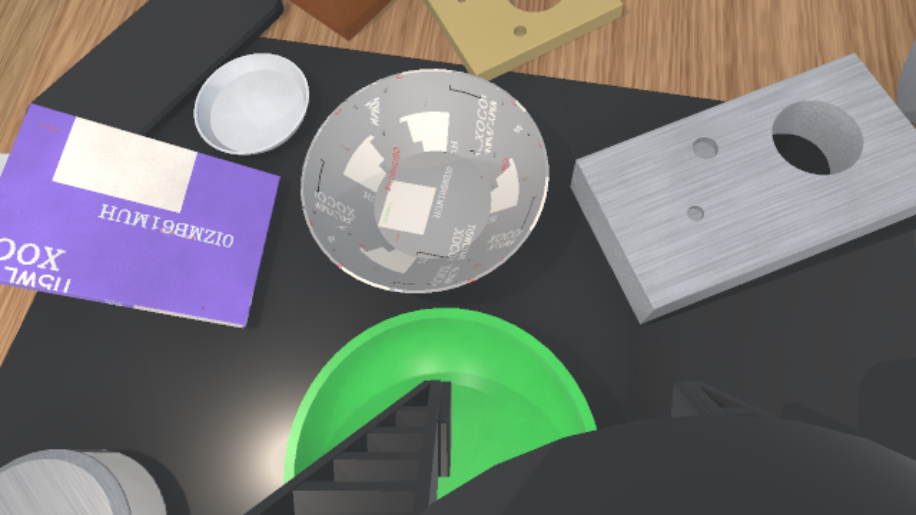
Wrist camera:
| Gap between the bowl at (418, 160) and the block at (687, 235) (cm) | 1.6 |
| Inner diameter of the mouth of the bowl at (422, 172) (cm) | 11.8 |
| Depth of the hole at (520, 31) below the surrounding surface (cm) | 0.5 |
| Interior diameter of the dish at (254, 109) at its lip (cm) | 6.6 |
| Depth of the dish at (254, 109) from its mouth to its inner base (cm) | 0.8 |
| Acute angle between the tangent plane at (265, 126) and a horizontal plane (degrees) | 0 |
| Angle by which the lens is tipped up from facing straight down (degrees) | 20 |
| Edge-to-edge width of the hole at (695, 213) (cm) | 0.8 |
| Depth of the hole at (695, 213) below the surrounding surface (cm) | 0.3 |
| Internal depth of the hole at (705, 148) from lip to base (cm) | 0.5 |
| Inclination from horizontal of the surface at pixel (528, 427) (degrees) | 36 |
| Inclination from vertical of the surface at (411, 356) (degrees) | 45 |
